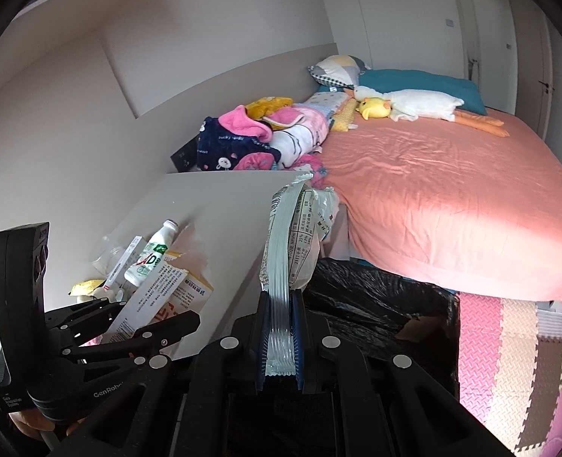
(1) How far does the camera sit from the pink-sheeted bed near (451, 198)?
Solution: 683 mm
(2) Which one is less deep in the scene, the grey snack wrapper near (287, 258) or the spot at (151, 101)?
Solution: the grey snack wrapper near (287, 258)
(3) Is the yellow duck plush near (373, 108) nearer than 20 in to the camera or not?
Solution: nope
